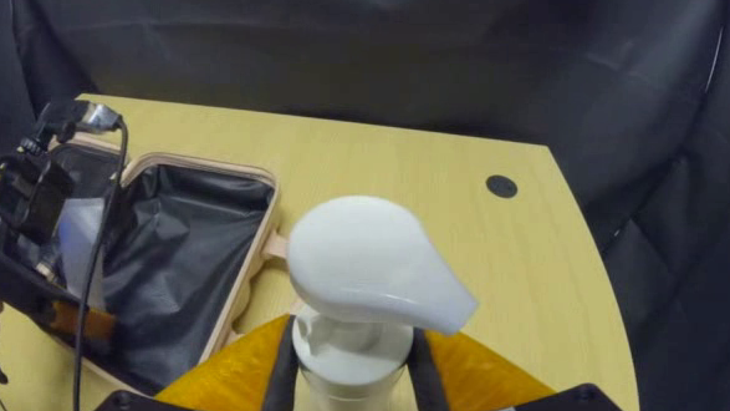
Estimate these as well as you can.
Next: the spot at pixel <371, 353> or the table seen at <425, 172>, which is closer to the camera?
the spot at pixel <371, 353>

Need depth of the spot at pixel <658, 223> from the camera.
84.9 cm

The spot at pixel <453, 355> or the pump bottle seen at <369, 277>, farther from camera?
the spot at pixel <453, 355>

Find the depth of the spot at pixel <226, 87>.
72.8 cm

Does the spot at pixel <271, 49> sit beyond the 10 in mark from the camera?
yes

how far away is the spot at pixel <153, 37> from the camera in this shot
65.9 cm

